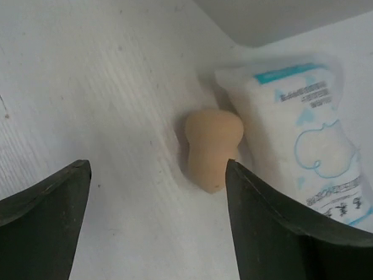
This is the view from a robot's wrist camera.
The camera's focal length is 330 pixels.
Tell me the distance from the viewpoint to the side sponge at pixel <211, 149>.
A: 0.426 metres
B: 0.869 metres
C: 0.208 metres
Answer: C
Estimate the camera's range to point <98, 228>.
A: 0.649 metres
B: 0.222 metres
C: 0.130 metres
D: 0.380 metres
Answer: B
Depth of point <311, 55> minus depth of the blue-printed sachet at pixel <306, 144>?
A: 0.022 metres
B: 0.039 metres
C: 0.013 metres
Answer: B
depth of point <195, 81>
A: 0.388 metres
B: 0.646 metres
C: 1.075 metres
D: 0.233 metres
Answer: D
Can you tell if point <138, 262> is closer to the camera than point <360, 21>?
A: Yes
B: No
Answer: A
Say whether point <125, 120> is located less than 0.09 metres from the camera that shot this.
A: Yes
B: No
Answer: B
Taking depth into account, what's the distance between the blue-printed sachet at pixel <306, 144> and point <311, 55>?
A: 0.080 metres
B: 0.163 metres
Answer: A
